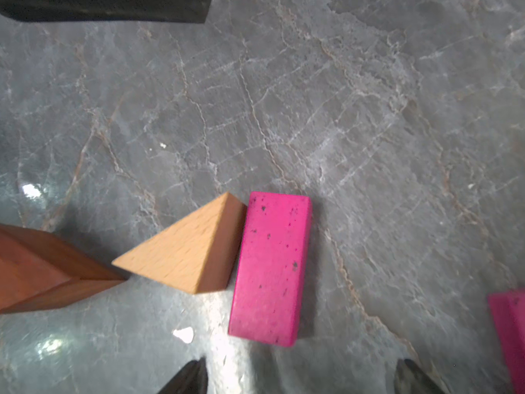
Width-wise, the magenta block at x=268, y=292 comes in at 2.9 cm.
The image puts the magenta block at x=268, y=292 at a depth of 11.1 cm.
